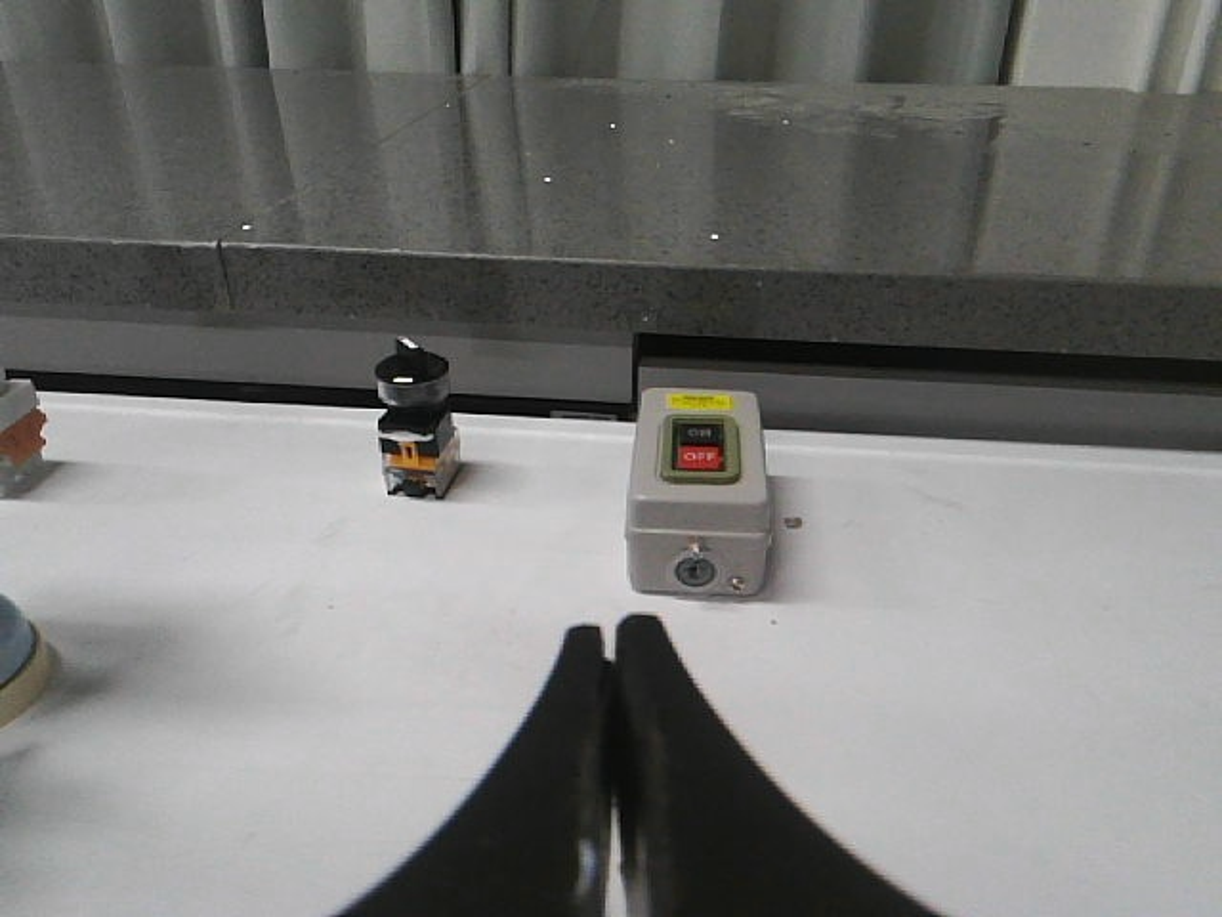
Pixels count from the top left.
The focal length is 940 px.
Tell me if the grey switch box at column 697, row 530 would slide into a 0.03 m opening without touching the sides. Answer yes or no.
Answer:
No.
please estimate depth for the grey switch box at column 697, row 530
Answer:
Approximately 0.375 m.
